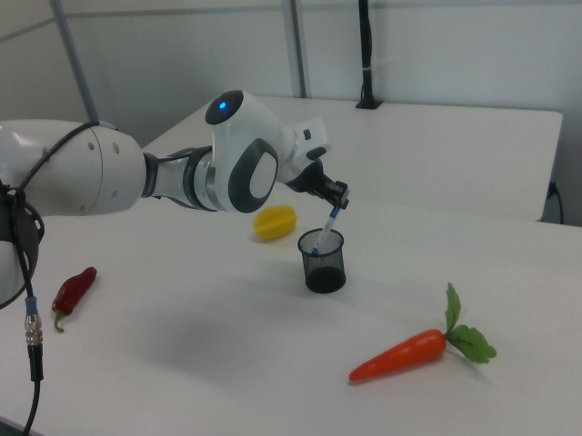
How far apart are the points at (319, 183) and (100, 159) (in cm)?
43.2
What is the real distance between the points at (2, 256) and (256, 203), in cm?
38.7
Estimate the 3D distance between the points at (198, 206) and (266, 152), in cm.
14.5
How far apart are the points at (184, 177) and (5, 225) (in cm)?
35.7
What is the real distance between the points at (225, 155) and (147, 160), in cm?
11.5
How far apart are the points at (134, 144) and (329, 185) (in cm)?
40.7
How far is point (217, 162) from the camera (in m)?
0.810
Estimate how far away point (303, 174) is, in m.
0.932
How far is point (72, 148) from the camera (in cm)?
59.7
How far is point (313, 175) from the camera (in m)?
0.947
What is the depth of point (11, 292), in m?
0.530
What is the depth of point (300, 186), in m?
0.953
